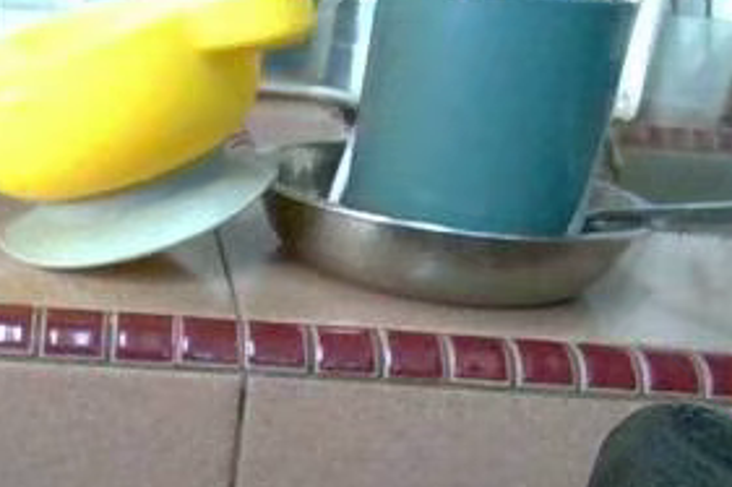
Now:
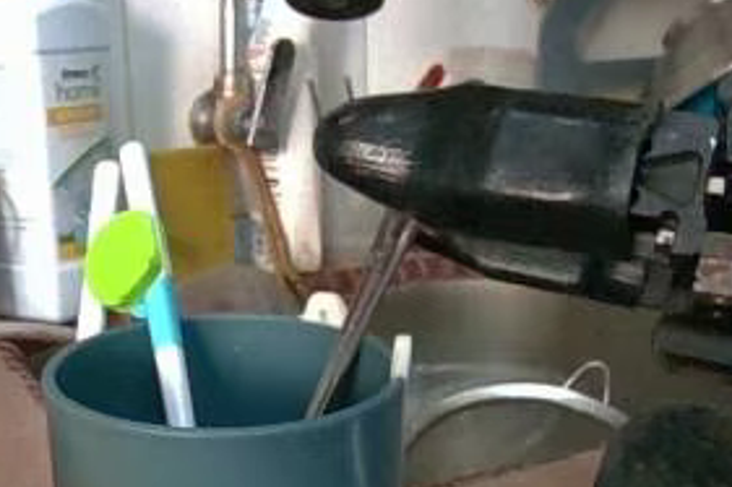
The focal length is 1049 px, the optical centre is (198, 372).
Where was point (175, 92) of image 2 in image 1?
out of view
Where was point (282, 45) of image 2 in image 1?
out of view
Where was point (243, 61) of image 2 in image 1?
out of view
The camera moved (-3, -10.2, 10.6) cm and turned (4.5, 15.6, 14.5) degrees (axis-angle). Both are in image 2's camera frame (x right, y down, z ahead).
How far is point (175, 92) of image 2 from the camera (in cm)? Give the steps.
In image 1: out of view, so can't triangulate
Depth: about 74.3 cm
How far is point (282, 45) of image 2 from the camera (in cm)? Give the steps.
In image 1: out of view, so can't triangulate
Depth: about 67.7 cm
